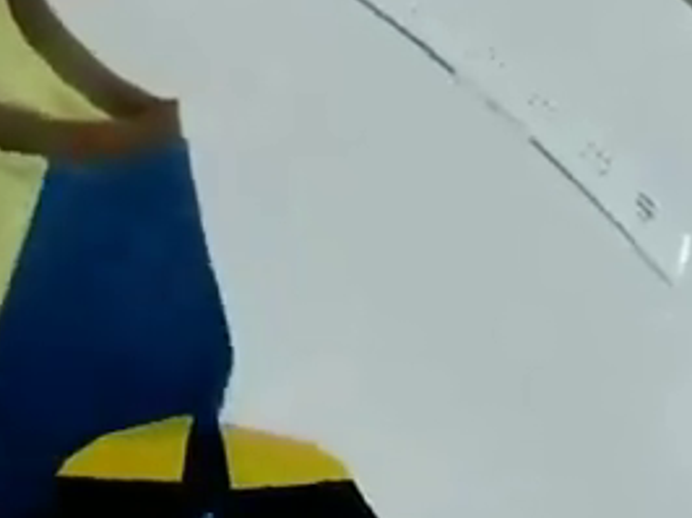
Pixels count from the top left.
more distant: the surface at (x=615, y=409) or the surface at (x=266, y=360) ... The surface at (x=615, y=409)
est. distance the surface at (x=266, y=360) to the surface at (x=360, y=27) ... 19cm
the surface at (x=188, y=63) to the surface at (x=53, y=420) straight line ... 16cm
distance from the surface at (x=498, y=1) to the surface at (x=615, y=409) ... 28cm
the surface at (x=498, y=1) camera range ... 36cm
